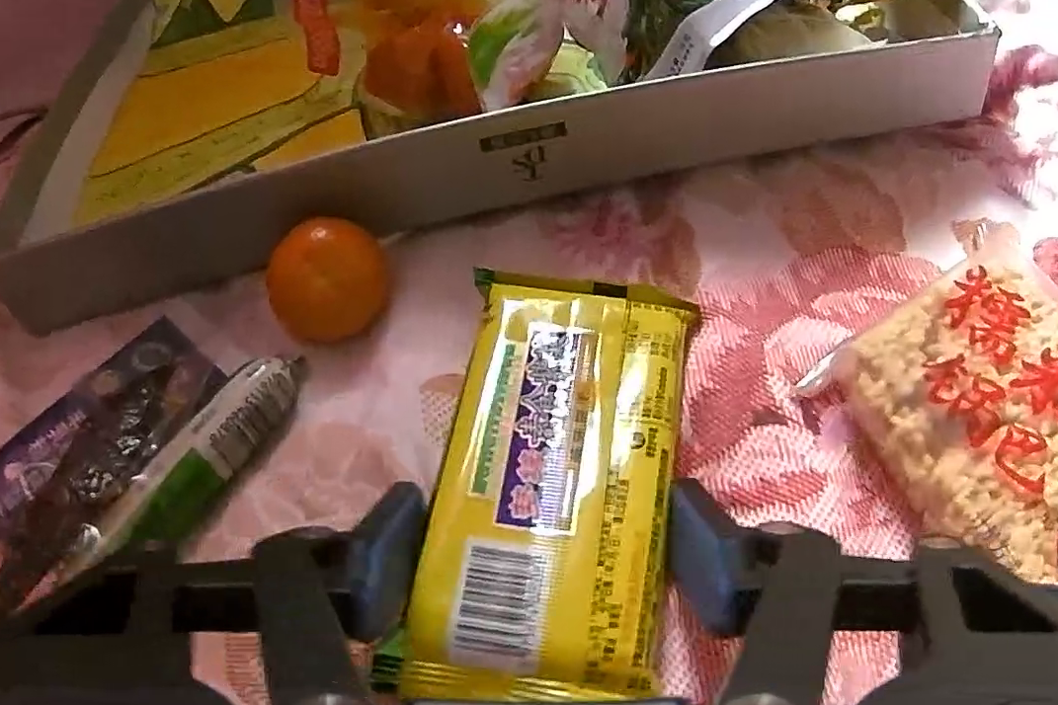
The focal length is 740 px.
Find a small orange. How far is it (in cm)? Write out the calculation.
Pixel: (329, 277)
Endpoints: (327, 217), (327, 342)
Apparent span = 342 - 217 = 125 px
Actual span ~ 3.3 cm
Depth = focal length * actual span / apparent span = 740 * 3.3 / 125 = 19.5 cm
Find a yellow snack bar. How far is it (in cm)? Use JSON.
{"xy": [537, 586], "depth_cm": 13.3}
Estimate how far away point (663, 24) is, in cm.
22.1
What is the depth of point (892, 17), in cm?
23.3
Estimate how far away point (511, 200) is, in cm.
21.4
